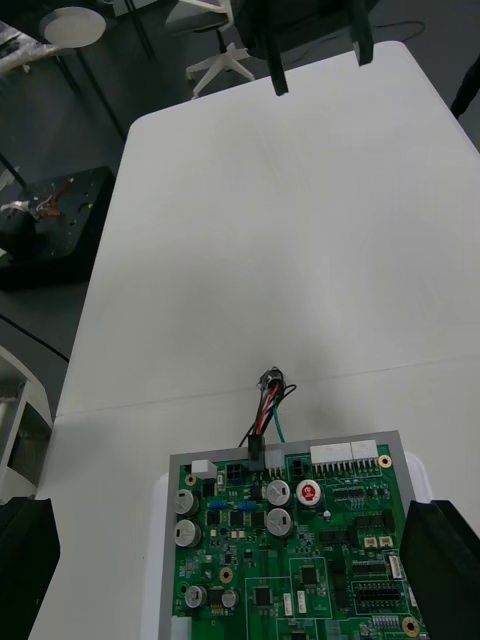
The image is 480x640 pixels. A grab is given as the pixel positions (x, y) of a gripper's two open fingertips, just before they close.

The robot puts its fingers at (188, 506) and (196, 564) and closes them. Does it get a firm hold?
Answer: No

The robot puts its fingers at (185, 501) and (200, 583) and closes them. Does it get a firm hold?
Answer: No

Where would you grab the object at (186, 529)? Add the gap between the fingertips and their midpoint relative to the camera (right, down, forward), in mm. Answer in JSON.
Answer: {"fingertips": [[174, 545], [207, 522]], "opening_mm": 31, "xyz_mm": [-34, 165, 303]}

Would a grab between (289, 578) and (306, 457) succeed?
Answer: No

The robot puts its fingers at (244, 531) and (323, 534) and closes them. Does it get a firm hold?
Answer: Yes

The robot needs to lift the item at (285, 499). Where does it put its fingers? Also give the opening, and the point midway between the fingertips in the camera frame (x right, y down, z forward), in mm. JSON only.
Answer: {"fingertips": [[280, 548], [290, 476]], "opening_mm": 50, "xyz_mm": [38, 142, 293]}

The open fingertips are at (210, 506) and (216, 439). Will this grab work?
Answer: Yes

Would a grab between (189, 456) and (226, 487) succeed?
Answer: Yes

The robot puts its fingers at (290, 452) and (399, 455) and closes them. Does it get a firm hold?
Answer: No

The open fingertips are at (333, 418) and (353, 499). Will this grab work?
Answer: Yes

